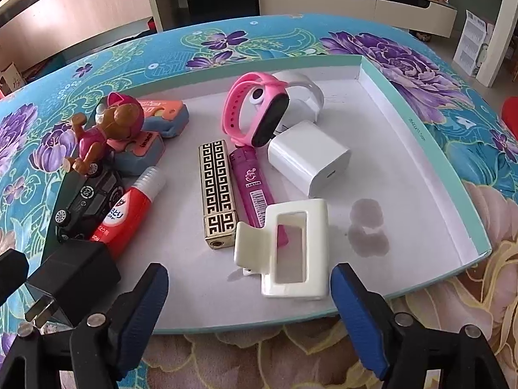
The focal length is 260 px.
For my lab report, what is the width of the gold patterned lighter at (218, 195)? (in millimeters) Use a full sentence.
From the image, the width of the gold patterned lighter at (218, 195) is estimated at 20 millimeters.

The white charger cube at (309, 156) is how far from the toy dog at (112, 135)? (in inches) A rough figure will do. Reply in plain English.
Straight-line distance, the toy dog at (112, 135) to the white charger cube at (309, 156): 6 inches.

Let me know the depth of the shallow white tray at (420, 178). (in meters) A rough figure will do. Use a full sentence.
The depth of the shallow white tray at (420, 178) is 0.18 meters.

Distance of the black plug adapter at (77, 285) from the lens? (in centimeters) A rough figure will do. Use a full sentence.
The black plug adapter at (77, 285) appears at a camera distance of 12 centimeters.

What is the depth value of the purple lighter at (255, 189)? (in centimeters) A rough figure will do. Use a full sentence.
The depth of the purple lighter at (255, 189) is 17 centimeters.

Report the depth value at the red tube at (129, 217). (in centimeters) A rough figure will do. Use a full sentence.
The depth of the red tube at (129, 217) is 16 centimeters.

